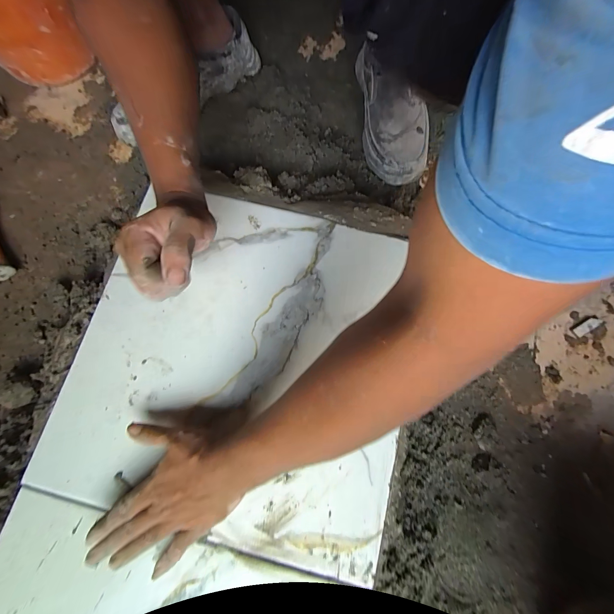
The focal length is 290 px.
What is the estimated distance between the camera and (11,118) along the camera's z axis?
524 millimetres

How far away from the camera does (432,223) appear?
13.1 cm

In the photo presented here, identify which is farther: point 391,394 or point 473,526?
point 473,526

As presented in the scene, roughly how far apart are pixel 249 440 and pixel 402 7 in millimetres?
333

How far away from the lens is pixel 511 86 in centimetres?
9.1

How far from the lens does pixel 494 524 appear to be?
0.382m

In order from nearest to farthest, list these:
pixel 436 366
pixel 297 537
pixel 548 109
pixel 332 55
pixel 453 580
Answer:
pixel 548 109, pixel 436 366, pixel 297 537, pixel 453 580, pixel 332 55

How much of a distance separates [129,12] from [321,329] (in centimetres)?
36.1

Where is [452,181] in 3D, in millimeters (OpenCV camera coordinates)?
(57, -49, 115)

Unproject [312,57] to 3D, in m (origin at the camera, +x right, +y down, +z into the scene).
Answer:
(0.011, -0.478, 0.560)

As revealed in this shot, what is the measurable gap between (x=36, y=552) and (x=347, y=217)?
0.524 meters

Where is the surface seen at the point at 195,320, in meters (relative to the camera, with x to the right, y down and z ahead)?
(-0.140, 0.017, 0.368)

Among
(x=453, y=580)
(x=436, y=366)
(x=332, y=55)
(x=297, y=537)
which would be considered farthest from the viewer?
(x=332, y=55)

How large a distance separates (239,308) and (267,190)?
0.175m

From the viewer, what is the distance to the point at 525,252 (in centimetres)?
10.6

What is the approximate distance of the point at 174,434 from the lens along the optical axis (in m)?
0.304

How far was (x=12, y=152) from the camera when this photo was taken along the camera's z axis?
50.7cm

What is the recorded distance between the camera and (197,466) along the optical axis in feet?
0.925

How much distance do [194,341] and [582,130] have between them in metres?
0.366

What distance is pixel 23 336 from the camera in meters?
0.434

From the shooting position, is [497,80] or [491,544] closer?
[497,80]

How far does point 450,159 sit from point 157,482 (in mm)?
359

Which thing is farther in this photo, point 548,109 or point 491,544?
point 491,544
